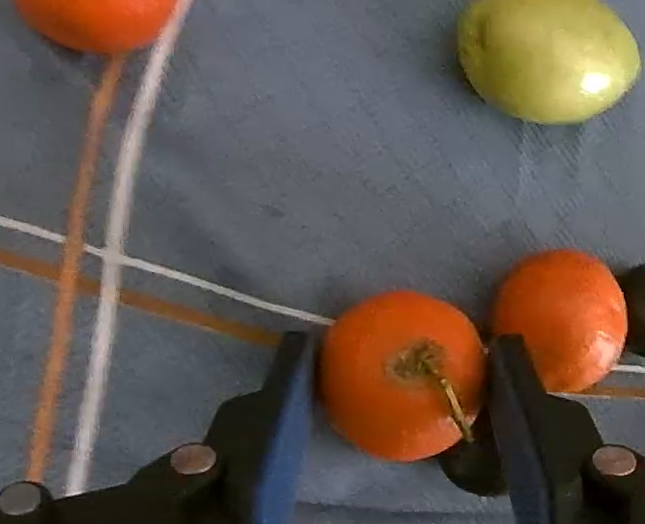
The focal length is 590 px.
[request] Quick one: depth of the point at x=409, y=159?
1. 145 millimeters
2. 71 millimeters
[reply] 1. 145 millimeters
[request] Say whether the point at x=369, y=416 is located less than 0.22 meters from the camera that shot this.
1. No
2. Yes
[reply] 2. Yes
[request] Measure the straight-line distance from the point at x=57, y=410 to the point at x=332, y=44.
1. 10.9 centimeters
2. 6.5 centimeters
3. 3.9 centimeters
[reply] 1. 10.9 centimeters
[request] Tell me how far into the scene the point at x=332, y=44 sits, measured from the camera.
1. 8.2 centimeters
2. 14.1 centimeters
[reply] 2. 14.1 centimeters
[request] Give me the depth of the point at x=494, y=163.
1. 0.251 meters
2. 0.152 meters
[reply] 2. 0.152 meters
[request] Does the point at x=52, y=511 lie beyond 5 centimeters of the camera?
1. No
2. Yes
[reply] 2. Yes
